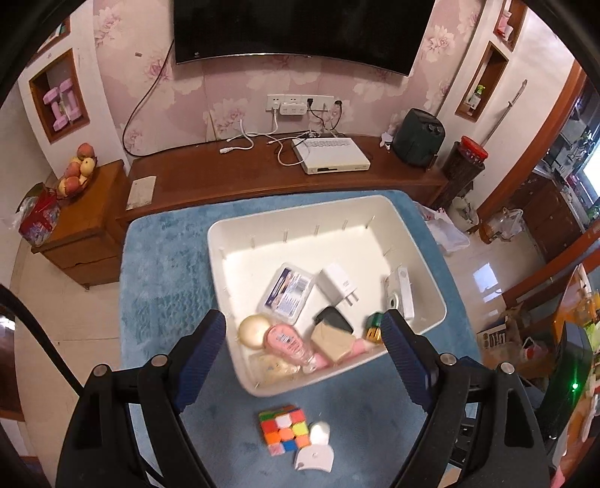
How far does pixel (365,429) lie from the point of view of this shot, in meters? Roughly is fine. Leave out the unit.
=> 0.27
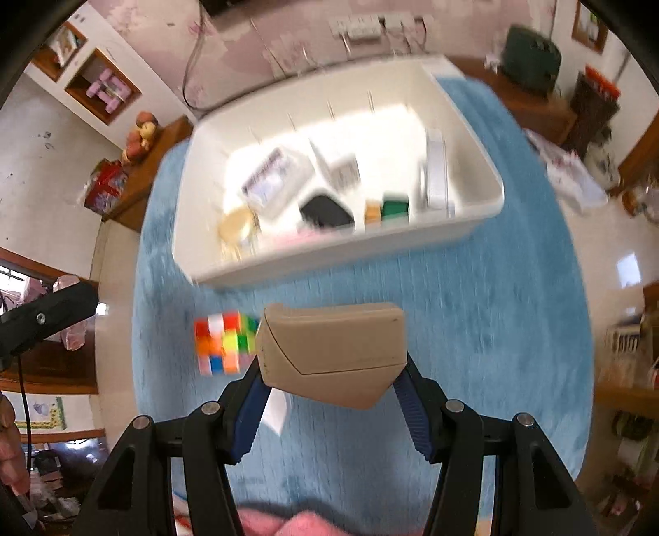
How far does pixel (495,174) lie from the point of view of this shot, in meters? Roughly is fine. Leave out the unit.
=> 0.16
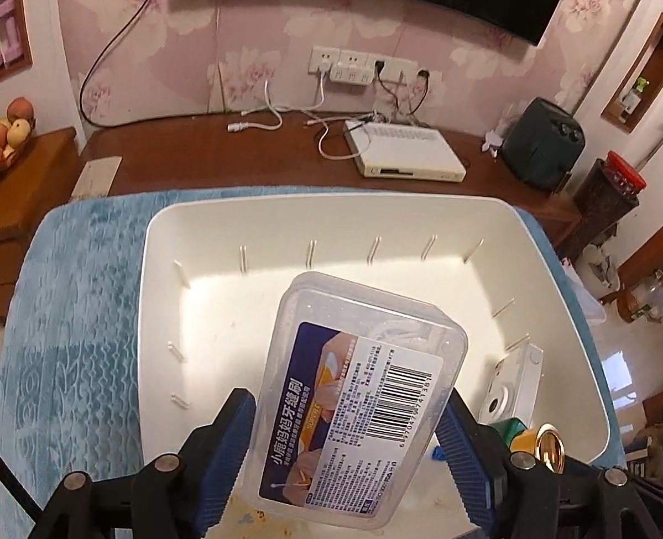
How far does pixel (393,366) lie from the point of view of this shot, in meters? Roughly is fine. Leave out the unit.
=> 0.09
